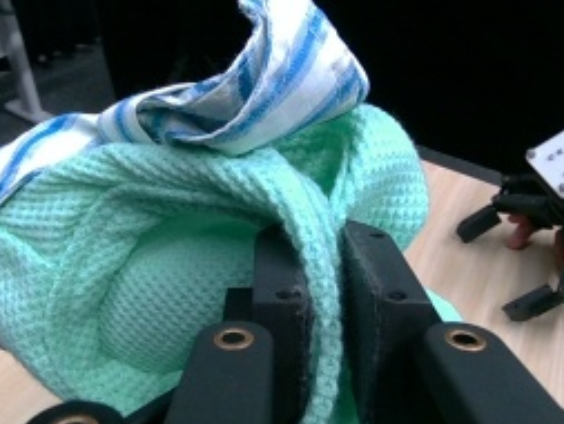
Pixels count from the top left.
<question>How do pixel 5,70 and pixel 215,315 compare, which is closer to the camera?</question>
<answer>Pixel 215,315 is closer to the camera.</answer>
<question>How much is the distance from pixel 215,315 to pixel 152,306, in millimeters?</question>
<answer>16 millimeters or so.</answer>
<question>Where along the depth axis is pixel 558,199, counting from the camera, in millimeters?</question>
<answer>About 367 millimeters.</answer>
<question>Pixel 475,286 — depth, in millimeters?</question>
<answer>It's 425 millimeters away.</answer>
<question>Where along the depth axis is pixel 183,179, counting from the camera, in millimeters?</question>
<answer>I'd estimate 103 millimeters.</answer>
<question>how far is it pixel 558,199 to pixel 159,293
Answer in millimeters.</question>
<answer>My estimate is 347 millimeters.</answer>
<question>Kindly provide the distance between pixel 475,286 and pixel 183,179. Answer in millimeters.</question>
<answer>It's about 382 millimeters.</answer>
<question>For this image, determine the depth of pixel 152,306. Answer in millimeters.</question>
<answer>The depth is 116 millimeters.</answer>
